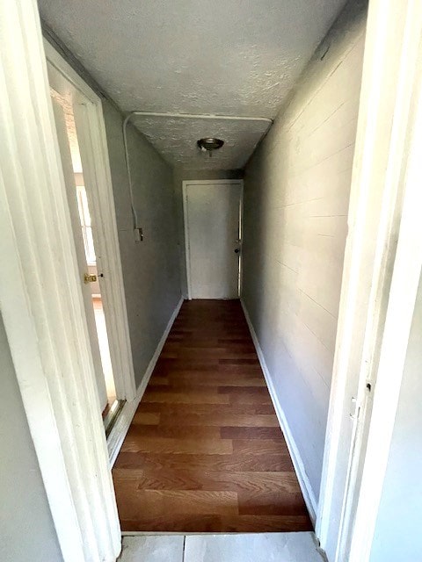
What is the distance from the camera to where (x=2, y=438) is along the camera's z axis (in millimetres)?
569

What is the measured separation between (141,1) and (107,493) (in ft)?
5.57

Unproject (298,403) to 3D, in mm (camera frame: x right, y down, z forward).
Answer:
(466, 653, 1302)

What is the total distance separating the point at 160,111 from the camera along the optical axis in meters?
1.60

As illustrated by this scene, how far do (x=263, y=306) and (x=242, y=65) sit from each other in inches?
66.5

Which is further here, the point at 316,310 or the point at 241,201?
the point at 241,201

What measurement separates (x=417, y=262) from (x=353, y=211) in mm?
205

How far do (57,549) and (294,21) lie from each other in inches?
75.7

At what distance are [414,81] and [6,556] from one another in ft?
4.48

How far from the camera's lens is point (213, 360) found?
2373mm

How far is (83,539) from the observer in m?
0.82

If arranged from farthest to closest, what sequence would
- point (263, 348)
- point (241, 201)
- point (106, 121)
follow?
point (241, 201)
point (263, 348)
point (106, 121)

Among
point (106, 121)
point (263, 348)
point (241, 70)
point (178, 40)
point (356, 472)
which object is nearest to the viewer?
point (356, 472)

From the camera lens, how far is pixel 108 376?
2.05m

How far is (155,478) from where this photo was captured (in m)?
1.31

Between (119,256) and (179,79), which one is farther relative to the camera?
(119,256)

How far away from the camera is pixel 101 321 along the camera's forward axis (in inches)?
123

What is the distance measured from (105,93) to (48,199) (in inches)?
45.0

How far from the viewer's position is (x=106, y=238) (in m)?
1.46

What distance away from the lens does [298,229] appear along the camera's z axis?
1.27m

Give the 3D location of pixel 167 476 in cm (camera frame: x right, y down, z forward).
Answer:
(-24, 106, 132)

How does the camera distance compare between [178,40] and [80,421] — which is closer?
[80,421]

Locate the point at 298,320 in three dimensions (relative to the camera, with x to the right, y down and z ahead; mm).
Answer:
(455, 208, 1271)
